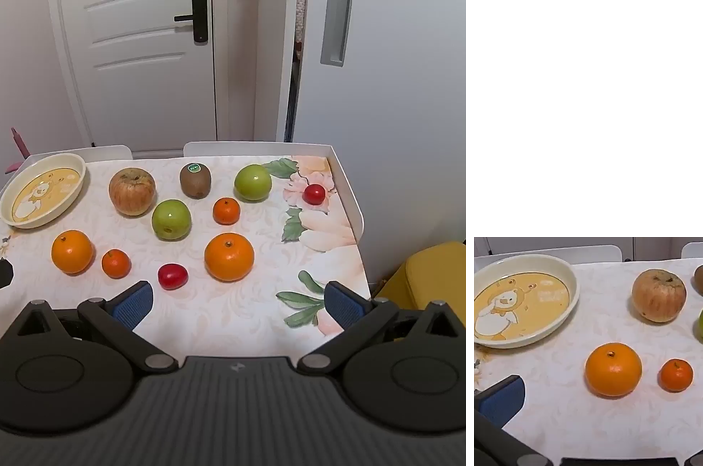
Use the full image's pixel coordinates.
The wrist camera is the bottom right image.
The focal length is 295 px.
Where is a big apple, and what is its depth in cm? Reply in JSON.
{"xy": [658, 296], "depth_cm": 36.7}
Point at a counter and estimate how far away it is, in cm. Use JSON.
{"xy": [552, 415], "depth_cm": 30.7}
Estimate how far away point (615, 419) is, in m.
0.303
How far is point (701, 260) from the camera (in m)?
0.506
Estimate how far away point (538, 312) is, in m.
0.422
